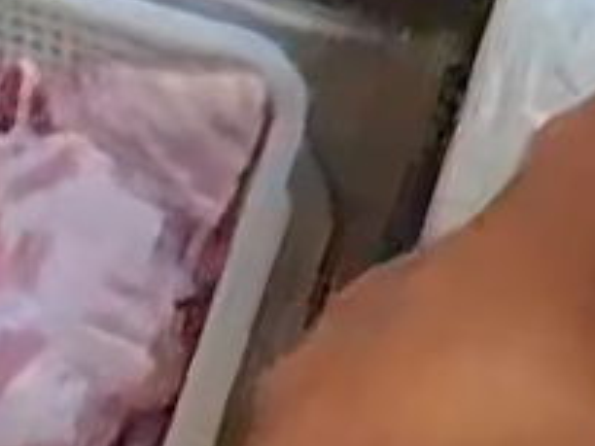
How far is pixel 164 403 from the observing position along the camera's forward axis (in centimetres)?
83.9

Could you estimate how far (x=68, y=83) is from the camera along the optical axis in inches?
35.84

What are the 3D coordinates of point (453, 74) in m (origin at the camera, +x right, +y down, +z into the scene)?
(0.098, -0.094, 1.072)

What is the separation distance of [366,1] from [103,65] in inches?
8.43

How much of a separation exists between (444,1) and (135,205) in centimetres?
27.3

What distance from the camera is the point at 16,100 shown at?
916 millimetres

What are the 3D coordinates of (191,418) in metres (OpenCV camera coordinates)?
(-0.057, 0.105, 0.887)

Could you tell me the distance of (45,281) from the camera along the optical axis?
82.1 cm

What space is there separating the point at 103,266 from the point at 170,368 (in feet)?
0.204

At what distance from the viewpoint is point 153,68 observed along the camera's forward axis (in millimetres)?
898

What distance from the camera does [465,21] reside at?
41.23 inches

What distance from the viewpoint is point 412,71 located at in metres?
1.078

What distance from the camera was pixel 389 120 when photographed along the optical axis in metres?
1.101

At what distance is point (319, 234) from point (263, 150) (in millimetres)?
72

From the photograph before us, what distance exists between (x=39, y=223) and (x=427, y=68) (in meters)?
0.332

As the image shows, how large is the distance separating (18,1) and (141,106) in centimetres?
8.8

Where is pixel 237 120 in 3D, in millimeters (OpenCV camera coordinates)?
(-31, -53, 856)

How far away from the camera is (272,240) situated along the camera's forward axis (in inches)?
35.01
